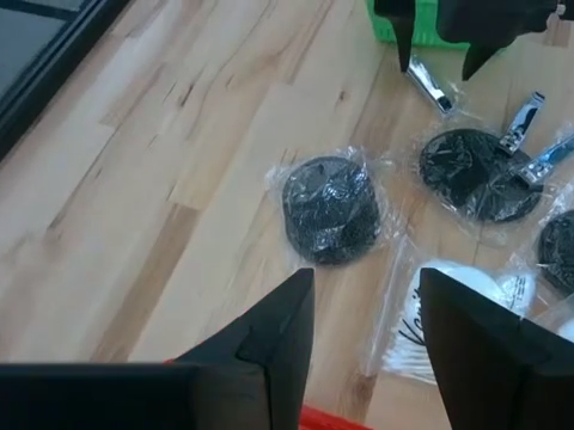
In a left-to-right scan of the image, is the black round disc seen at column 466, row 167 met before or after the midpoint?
after

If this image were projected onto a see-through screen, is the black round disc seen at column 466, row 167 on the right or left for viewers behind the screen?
left

